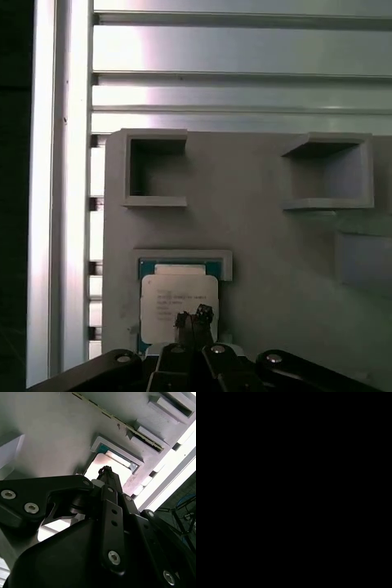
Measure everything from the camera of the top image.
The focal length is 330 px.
Say which is nearer to the lens: pixel 363,29 or the cpu at 172,296.
cpu at 172,296
What's the depth of pixel 348,34 in this frame? (Unit: inches) Round it.
9
How far off is pixel 162,259 from whoever took this picture? (Unit: inches) Round it.
7
